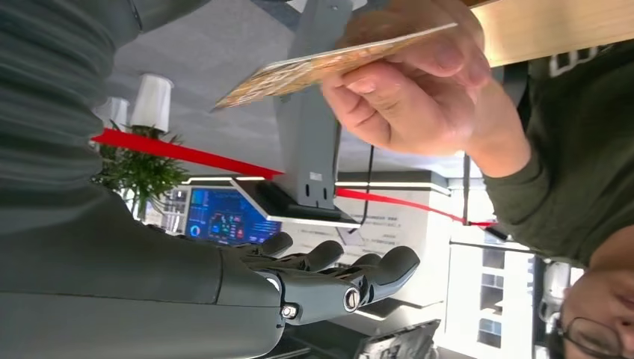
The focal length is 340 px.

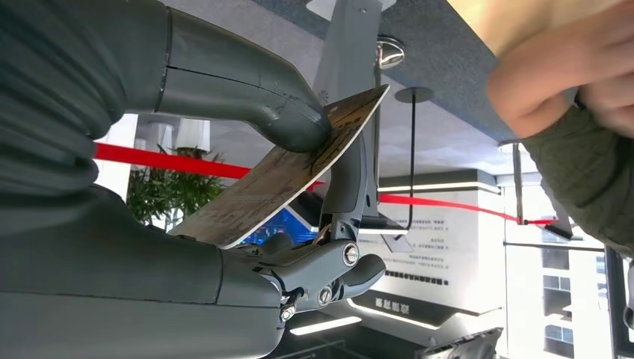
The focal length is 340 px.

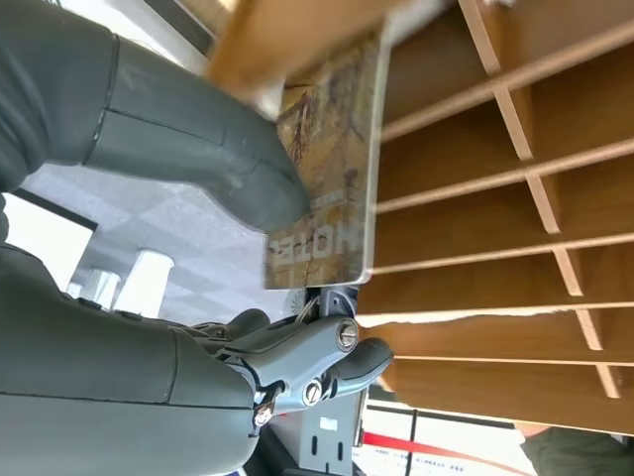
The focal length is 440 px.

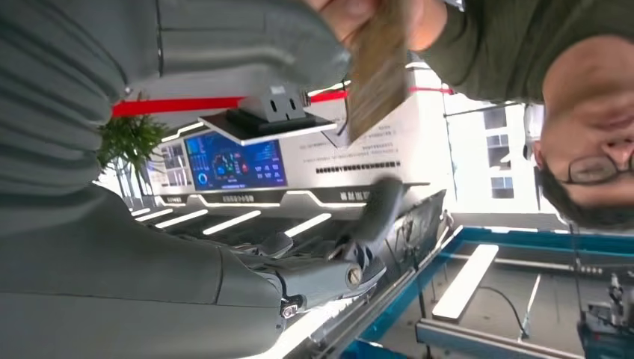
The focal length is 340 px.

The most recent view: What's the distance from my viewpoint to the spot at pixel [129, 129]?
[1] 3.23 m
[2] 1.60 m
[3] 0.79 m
[1]
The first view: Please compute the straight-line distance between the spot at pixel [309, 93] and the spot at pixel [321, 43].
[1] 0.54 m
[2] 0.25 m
[2]
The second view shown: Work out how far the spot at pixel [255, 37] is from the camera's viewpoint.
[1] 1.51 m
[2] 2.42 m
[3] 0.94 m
[2]
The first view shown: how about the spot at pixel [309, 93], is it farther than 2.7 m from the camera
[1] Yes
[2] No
[2]
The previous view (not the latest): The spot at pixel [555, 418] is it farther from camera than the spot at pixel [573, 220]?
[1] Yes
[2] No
[1]
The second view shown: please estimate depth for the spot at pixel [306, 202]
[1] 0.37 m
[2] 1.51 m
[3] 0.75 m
[2]
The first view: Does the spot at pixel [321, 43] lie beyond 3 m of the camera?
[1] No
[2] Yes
[1]
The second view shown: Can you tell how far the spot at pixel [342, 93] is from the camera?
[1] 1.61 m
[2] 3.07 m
[1]
